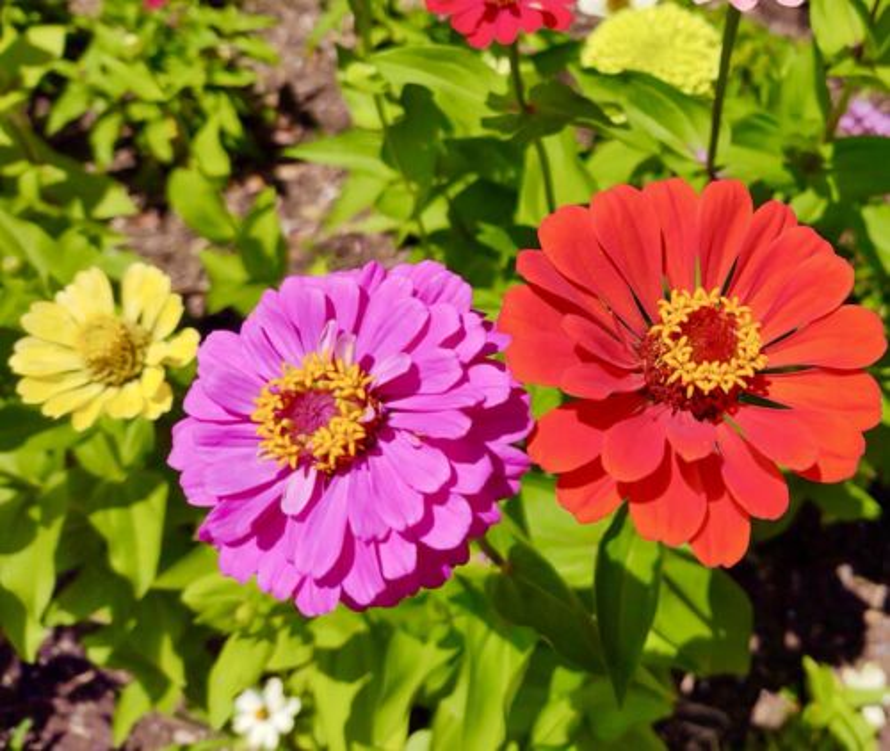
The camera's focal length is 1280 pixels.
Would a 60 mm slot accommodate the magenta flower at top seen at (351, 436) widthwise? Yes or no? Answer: No
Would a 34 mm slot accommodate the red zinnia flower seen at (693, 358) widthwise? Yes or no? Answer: No
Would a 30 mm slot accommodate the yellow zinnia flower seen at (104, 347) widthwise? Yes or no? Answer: No
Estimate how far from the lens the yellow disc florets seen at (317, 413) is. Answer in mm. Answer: 263 mm
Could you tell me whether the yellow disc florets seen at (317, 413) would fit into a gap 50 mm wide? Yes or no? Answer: Yes
